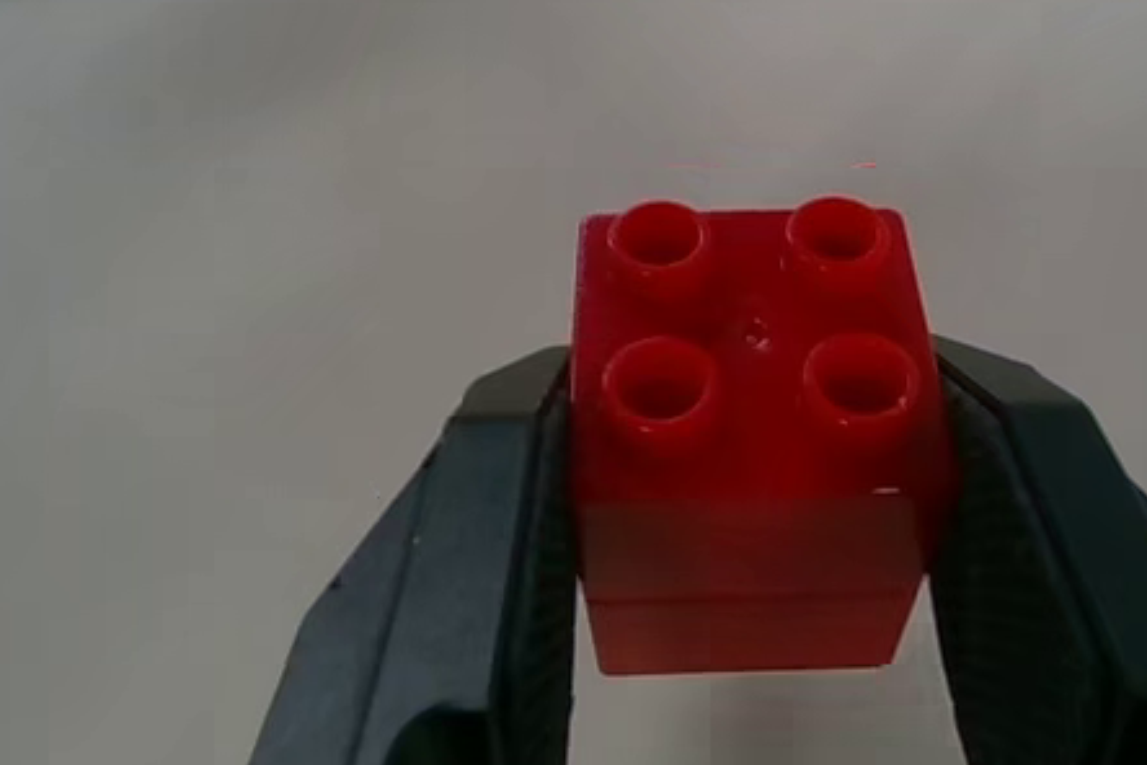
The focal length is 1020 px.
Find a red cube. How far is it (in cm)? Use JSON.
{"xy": [755, 432], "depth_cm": 8.0}
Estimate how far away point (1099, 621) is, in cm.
6.0
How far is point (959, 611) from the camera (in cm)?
7.9
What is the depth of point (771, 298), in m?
0.087
